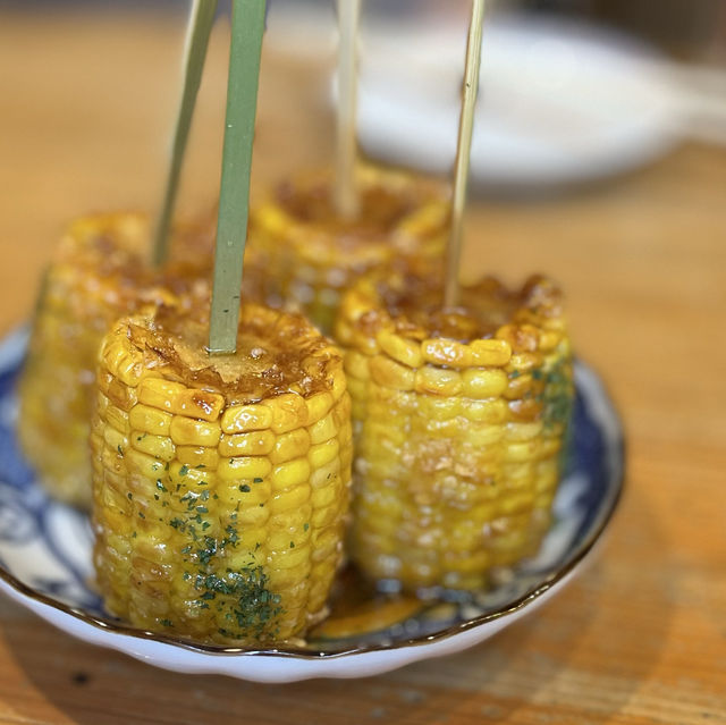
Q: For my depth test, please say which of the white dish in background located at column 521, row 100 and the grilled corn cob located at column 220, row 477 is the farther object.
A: the white dish in background
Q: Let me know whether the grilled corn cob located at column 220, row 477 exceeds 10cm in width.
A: no
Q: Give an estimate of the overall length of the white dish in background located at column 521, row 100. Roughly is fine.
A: 12cm
